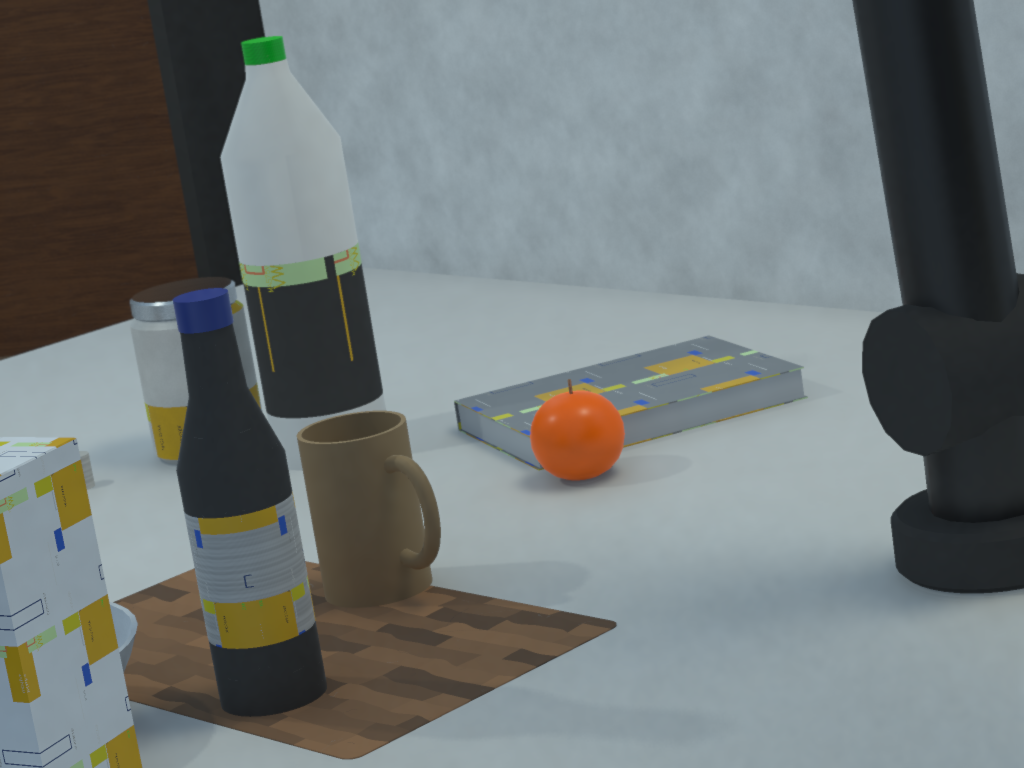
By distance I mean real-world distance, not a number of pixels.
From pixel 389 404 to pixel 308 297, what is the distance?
208mm

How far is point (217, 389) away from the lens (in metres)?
1.350

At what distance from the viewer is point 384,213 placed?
8.208ft

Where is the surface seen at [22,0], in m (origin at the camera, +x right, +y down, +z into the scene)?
(-1.007, -0.789, 5.199)

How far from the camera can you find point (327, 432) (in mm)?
1565

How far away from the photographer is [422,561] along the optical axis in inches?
59.55

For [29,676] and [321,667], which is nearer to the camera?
[29,676]

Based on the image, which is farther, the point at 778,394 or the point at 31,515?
the point at 778,394

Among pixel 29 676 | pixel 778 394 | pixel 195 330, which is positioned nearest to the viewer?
pixel 29 676

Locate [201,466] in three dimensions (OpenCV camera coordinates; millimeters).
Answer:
(-166, 44, 1351)

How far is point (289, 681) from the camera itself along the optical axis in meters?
1.380

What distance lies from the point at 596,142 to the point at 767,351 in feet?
1.136

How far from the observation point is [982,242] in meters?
1.377

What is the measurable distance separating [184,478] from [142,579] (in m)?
0.313

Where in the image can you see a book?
[642,393]

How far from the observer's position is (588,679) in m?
1.364

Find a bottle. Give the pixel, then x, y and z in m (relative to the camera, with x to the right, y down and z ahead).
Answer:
(298, 252), at (-0.153, -0.094, 1.807)

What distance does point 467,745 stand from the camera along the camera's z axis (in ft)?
4.266

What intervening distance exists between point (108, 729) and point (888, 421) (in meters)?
0.474
